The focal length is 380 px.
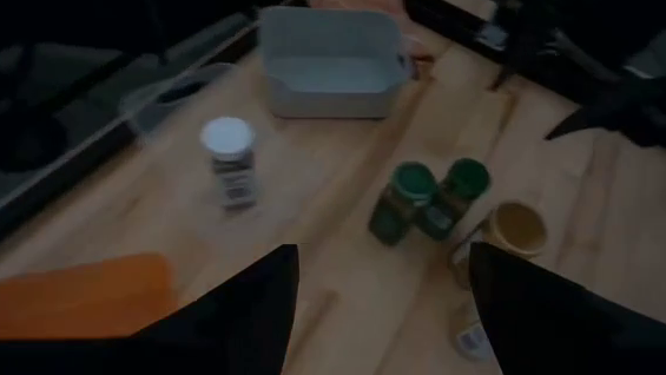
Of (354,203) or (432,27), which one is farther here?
(432,27)

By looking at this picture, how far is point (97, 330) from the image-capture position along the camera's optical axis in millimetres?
351

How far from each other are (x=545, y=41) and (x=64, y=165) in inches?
19.87

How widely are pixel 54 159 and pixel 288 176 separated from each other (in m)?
1.30

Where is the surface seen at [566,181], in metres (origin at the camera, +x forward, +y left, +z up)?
(0.542, -0.343, 0.010)

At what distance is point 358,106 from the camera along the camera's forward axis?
524 millimetres

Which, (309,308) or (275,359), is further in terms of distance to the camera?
(309,308)

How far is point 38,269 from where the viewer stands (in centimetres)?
38.8

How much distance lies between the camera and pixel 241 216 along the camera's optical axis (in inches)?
17.59

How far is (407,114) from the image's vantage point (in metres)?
0.57

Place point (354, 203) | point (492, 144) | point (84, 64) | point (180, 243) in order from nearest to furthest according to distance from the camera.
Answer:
point (180, 243) → point (354, 203) → point (492, 144) → point (84, 64)

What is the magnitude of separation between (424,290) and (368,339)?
86 millimetres

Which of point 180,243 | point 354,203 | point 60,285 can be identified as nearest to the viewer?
point 60,285

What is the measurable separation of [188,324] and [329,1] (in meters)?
0.68

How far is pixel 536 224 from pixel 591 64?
15.0 cm

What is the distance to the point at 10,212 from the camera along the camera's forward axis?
40.1cm

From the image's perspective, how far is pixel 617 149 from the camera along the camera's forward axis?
59.4cm

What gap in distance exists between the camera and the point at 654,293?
0.46m

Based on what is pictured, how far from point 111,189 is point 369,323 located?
328 millimetres

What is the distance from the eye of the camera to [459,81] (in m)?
0.63

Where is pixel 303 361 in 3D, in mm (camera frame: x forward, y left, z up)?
(371, 28, -170)

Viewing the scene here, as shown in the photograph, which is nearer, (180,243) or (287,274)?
(287,274)

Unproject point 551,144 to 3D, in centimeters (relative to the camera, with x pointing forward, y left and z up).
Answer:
(57.9, -34.1, 6.7)
